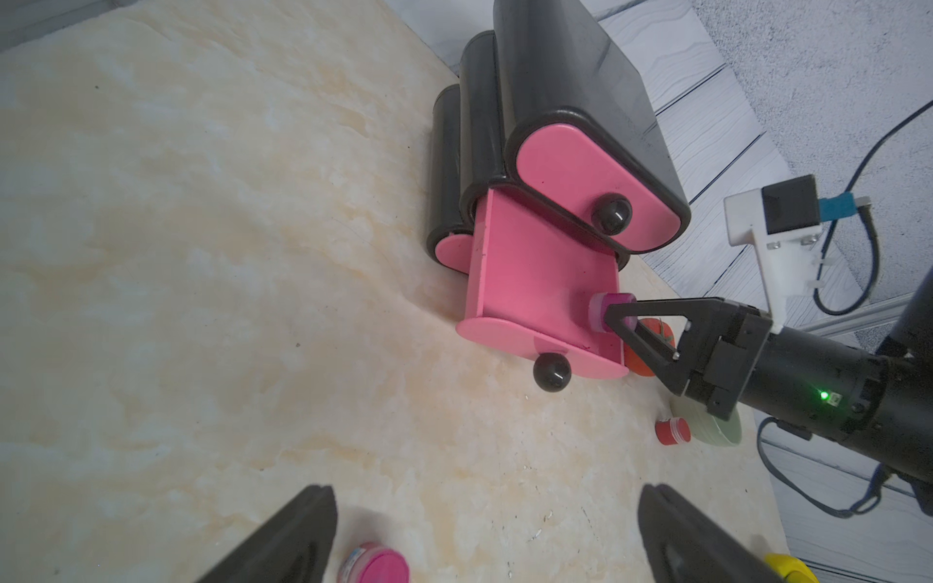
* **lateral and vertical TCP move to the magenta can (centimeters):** left by 5.7 / down by 11.5
